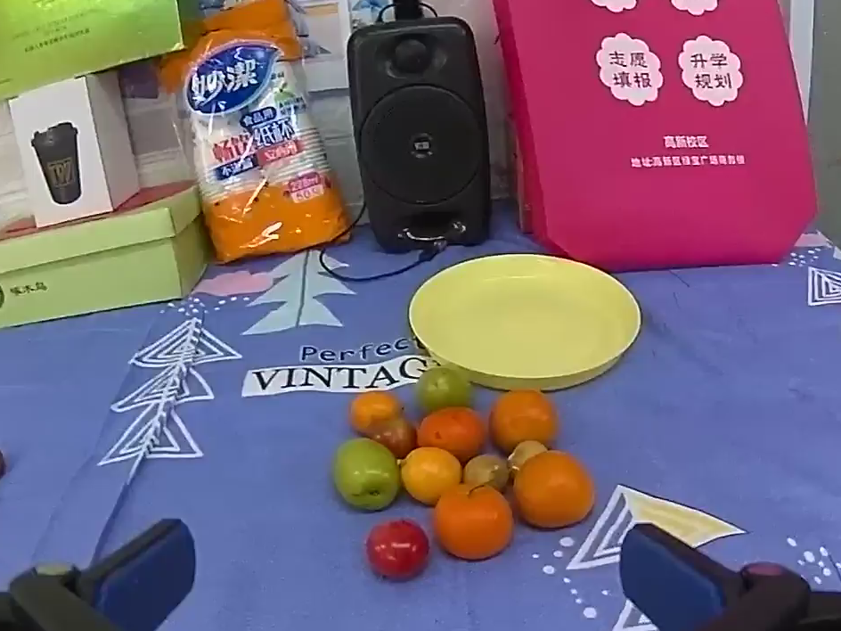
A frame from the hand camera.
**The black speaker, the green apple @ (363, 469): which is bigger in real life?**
black speaker

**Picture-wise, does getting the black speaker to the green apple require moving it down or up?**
down

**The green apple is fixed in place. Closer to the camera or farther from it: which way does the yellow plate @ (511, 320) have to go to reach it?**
closer

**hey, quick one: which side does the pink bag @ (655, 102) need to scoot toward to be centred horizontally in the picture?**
left

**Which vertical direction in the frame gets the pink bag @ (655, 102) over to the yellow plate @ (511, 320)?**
down

